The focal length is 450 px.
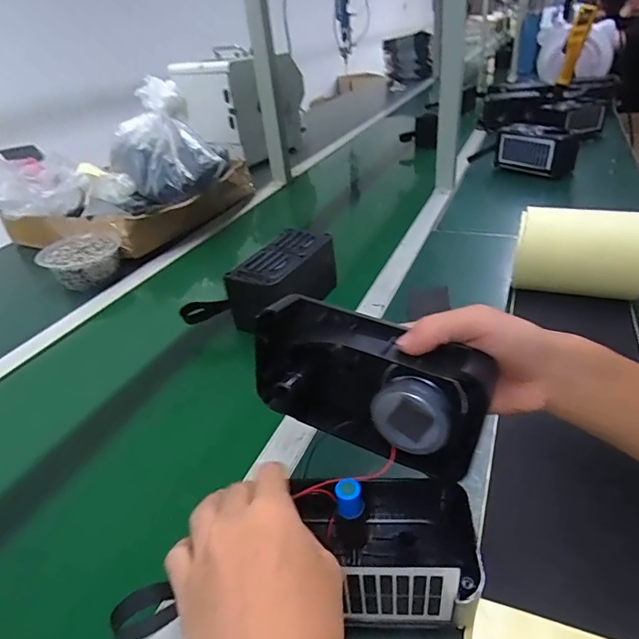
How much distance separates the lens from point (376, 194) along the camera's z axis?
211.9 centimetres

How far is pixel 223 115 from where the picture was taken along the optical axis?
1271mm

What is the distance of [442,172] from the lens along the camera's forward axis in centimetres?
117.8

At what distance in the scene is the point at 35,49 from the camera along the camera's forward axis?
1.411 m

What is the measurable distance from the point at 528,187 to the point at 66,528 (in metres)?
1.116

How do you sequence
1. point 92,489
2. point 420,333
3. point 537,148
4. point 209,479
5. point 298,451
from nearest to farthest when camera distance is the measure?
point 420,333 < point 298,451 < point 92,489 < point 209,479 < point 537,148

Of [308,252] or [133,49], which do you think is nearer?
[308,252]

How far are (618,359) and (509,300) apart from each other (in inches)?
14.13

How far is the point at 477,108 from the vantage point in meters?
1.707

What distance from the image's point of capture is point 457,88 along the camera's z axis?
3.294 ft

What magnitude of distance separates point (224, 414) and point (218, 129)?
0.907 metres

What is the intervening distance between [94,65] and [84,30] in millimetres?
110

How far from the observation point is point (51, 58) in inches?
56.54

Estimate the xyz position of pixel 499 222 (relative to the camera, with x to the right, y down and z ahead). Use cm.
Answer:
(42.4, -22.8, 104.6)

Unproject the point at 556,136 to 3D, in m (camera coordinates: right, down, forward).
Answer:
(0.535, -0.410, 1.003)

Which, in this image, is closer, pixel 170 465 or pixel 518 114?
pixel 170 465

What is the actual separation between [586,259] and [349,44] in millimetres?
1830

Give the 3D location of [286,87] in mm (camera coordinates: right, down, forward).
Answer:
(-90, -660, 1317)

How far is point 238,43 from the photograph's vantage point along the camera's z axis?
4.274ft

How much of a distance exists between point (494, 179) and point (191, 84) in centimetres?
81.7

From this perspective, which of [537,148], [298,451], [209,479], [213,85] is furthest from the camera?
[213,85]

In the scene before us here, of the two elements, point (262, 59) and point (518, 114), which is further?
point (518, 114)

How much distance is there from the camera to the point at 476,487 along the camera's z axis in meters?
0.399
